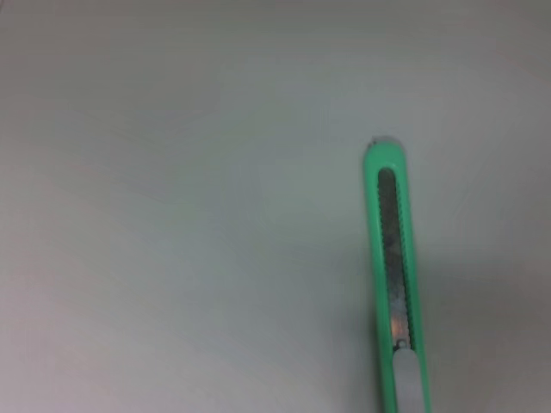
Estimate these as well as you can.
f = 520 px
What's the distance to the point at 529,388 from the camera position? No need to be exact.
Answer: I'd say 19 cm.
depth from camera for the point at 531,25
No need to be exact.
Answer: About 20 cm from the camera.
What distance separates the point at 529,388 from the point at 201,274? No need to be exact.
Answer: Around 12 cm.
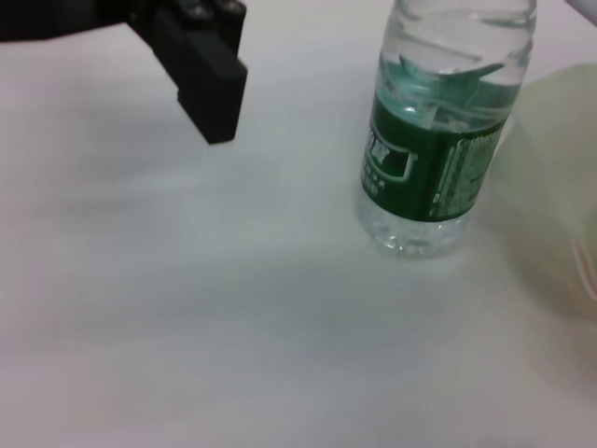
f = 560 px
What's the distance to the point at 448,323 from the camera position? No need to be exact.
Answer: I'd say 26 cm.
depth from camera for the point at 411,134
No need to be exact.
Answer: About 24 cm from the camera.
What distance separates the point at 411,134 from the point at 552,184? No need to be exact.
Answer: Around 12 cm.
